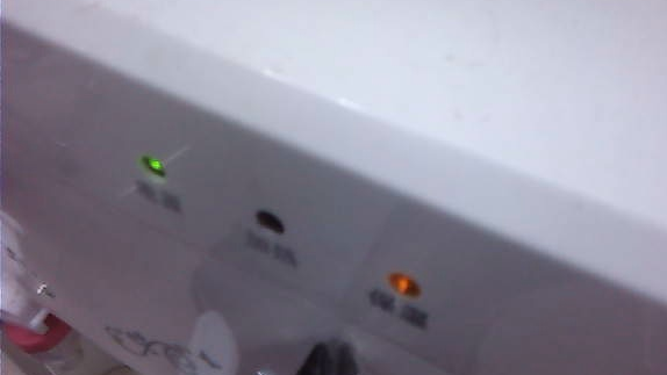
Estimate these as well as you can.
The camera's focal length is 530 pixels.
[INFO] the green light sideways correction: 3 cm to the left
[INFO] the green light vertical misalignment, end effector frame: 3 cm up
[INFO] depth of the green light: 9 cm
